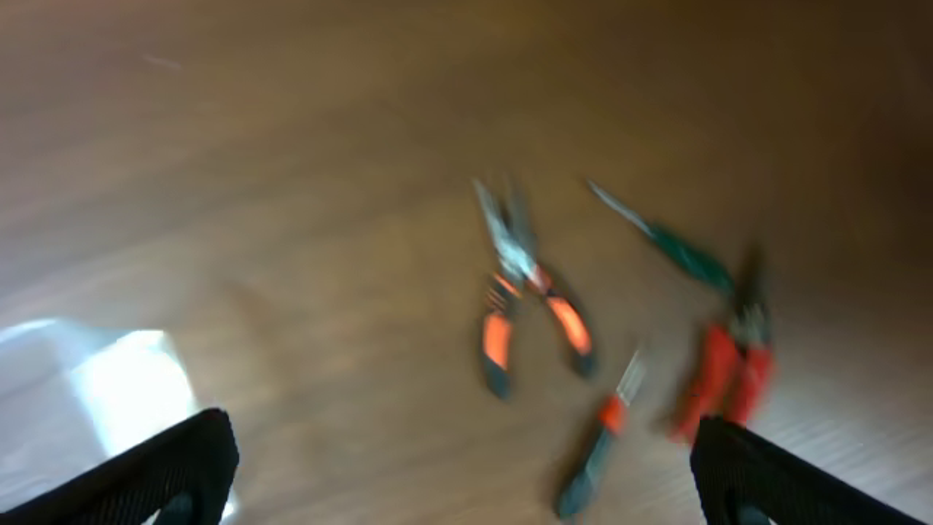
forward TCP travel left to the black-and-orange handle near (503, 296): 25.4cm
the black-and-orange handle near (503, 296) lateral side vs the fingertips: right
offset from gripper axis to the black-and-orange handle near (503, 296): right 3.1cm; down 10.8cm
